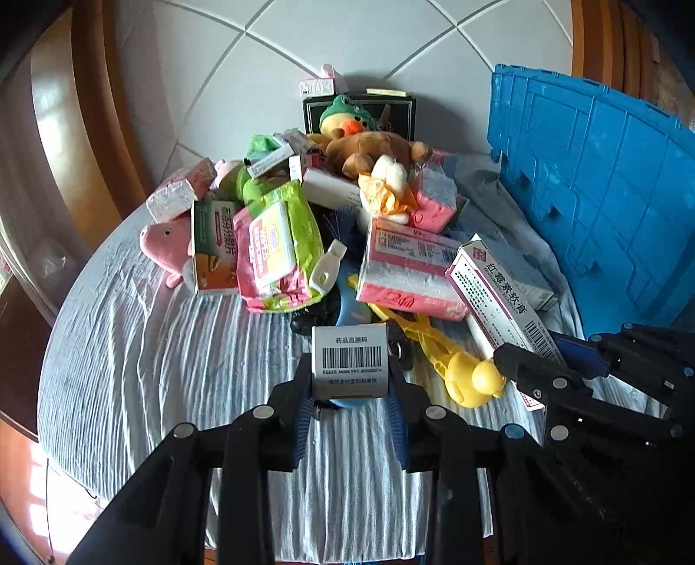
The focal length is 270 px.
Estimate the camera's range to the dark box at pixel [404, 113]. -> 52.6 cm
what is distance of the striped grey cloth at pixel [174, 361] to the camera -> 26.1 cm
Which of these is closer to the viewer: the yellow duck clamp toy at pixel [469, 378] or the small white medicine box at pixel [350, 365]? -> The small white medicine box
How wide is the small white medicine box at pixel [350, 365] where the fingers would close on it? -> 2.7 cm
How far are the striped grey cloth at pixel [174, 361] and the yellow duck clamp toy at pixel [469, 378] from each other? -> 31.3 cm
